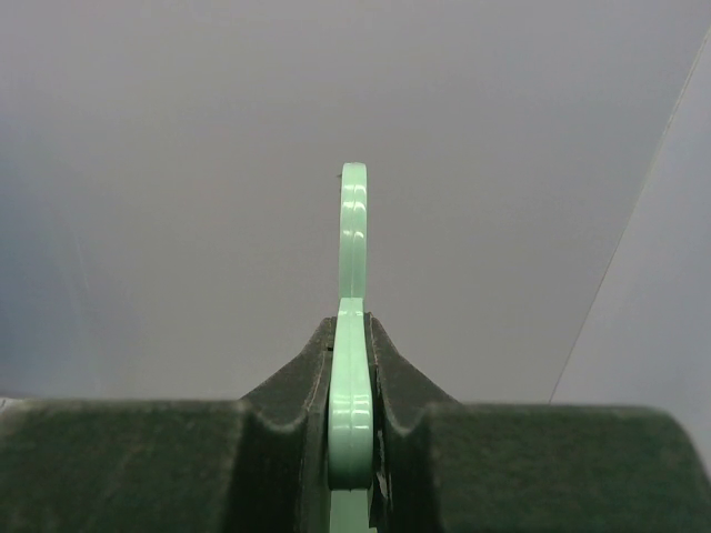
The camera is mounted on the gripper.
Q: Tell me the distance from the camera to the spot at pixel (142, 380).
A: roughly 81.2 cm
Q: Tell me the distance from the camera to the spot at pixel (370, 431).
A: roughly 8.5 cm
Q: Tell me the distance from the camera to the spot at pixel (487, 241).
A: roughly 59.8 cm
